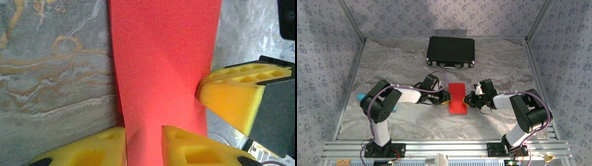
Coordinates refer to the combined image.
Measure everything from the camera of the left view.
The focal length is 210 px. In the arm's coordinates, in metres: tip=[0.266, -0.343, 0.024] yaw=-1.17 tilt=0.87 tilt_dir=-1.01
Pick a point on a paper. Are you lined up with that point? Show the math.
Paper: at (164, 28)
Where the gripper would land, going straight down: (130, 129)
Gap right in the image ≈ 0.024 m
Gap up in the image ≈ 0.045 m
Image right, in the arm's axes = (cos(yaw), sin(yaw)) = (cos(-1.17), sin(-1.17)) = (0.390, -0.921)
Image up, in the arm's axes = (-sin(yaw), cos(yaw)) = (0.921, 0.390)
Move = gap right · image right + gap up · image up = 0.024 · (0.390, -0.921) + 0.045 · (0.921, 0.390) = (0.051, -0.005) m
Goal = tip + move = (0.266, -0.343) + (0.051, -0.005) = (0.317, -0.348) m
Length of the move = √(0.051² + (-0.005)²) = 0.051 m
Lined up (within 0.02 m)? 0.051 ≥ 0.02, so no
